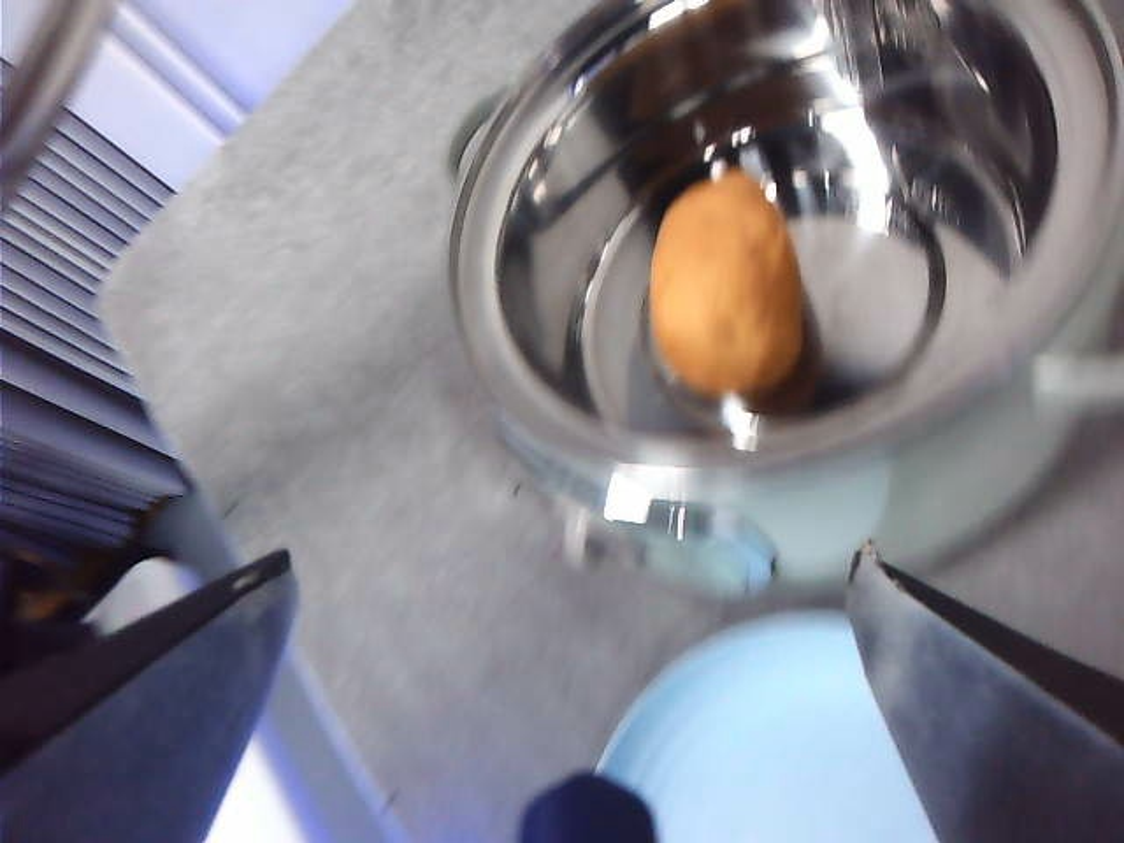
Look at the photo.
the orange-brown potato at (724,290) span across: 5.7 cm.
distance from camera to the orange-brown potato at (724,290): 30.2 cm.
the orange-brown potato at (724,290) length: 8.8 cm.
